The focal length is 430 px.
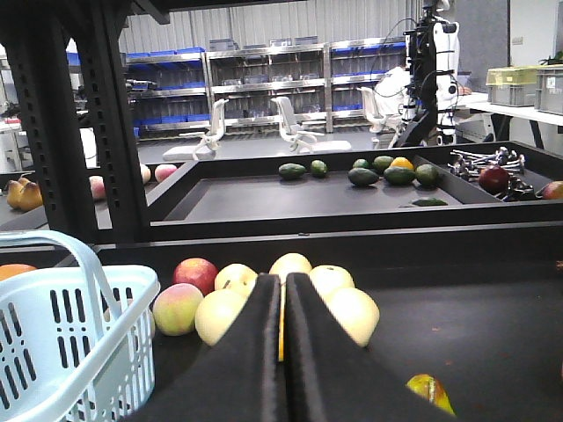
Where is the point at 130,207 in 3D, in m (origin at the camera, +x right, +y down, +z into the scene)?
(-0.298, 0.019, 0.861)

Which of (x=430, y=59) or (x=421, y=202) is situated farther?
(x=430, y=59)

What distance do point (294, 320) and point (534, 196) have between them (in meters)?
1.157

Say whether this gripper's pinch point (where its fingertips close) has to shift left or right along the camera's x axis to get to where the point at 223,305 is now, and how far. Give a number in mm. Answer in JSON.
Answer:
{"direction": "left", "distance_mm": 78}

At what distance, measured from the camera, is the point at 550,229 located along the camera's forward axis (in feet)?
2.566

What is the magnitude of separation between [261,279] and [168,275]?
0.782 m

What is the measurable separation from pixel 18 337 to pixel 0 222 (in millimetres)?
917

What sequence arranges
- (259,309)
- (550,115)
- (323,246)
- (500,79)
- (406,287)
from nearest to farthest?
(259,309), (406,287), (323,246), (550,115), (500,79)

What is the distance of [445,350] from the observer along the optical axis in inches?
22.58

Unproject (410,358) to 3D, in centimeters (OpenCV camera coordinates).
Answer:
(16.6, 20.7, 56.3)

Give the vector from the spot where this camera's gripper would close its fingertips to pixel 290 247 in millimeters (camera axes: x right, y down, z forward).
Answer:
(18, 64, 697)

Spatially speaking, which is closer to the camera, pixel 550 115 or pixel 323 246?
pixel 323 246

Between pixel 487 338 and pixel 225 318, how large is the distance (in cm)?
35.4

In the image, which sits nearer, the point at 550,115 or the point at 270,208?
the point at 270,208

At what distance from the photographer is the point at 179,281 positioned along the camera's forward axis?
719 millimetres

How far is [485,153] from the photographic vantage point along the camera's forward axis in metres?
1.557

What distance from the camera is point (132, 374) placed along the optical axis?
0.467 m

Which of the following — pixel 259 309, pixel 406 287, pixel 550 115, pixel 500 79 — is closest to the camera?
pixel 259 309

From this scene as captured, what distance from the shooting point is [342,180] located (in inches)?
57.44

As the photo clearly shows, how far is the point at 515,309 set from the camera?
0.656m

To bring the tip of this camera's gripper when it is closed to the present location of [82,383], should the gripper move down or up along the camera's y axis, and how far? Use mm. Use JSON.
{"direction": "down", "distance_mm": 117}

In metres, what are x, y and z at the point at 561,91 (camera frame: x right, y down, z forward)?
(1.337, -0.506, 2.093)

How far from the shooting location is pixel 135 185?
2.874 feet

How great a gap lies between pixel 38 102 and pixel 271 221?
498 mm

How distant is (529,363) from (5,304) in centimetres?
63.3

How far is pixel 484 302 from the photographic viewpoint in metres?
0.679

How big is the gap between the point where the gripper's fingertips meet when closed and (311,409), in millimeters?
58
